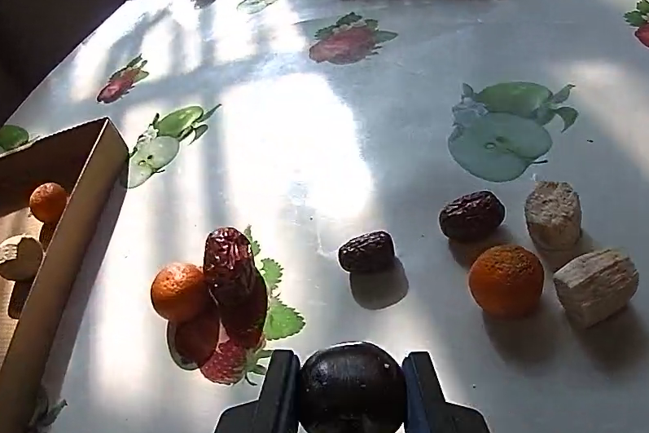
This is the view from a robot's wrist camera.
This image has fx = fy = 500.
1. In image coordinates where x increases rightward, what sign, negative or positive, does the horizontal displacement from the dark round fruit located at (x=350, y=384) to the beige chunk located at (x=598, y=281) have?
positive
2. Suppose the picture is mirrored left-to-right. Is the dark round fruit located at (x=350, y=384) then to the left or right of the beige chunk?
right
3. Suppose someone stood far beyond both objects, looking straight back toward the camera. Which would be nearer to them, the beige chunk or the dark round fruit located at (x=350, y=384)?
the beige chunk
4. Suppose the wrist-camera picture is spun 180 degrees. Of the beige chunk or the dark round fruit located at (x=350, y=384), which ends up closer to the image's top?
the dark round fruit
